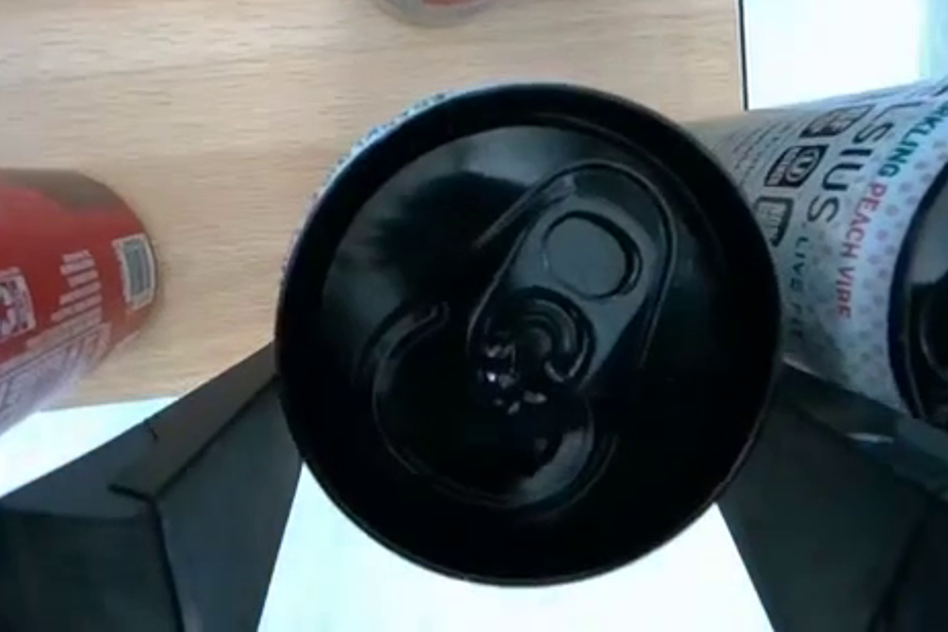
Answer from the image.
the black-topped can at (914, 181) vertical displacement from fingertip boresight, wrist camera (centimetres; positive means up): 4
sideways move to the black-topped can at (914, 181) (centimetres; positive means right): 5
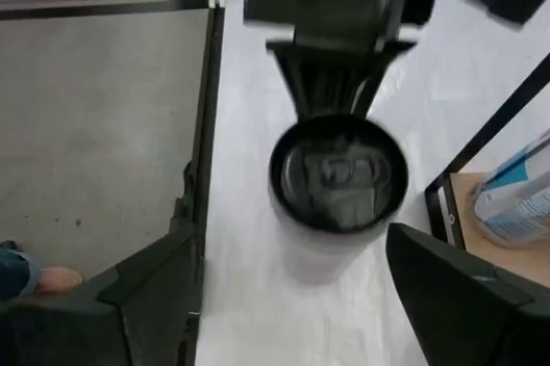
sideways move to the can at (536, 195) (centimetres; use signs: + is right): 13
